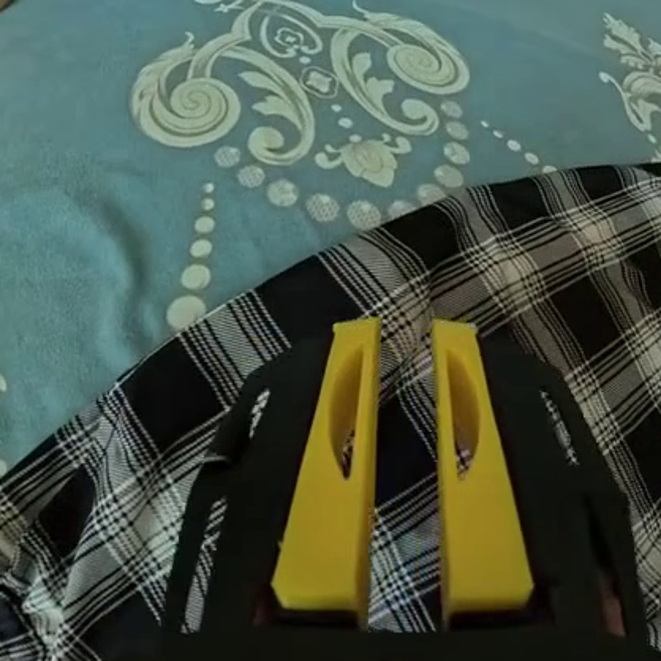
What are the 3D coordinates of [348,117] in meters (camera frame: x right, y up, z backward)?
(0.010, 0.160, -0.314)

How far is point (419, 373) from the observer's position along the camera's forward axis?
0.245m

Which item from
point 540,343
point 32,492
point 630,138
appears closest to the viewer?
point 32,492

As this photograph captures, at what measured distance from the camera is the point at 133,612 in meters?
0.185

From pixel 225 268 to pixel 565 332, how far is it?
0.225 metres

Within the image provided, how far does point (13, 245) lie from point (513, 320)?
0.338m

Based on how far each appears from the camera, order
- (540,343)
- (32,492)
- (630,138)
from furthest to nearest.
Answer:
(630,138) > (540,343) > (32,492)

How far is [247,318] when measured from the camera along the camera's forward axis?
240 millimetres

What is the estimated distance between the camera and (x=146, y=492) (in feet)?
0.678

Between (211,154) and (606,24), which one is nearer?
(211,154)

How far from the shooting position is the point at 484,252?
0.278 metres

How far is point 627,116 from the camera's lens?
1.178 ft

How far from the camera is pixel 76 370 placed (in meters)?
0.240

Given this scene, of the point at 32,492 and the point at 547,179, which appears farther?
the point at 547,179

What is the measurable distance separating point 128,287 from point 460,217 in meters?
0.217

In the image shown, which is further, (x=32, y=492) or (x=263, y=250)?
(x=263, y=250)

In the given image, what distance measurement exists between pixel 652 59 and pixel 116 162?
0.616 meters

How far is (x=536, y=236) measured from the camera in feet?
0.945

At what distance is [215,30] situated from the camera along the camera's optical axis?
0.334 metres

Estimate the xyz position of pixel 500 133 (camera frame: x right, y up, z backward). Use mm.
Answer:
(135, 163, -325)

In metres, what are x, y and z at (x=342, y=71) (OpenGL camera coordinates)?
(0.004, 0.210, -0.329)

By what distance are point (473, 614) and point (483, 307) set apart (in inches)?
9.03

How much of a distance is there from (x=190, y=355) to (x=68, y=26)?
0.360 meters
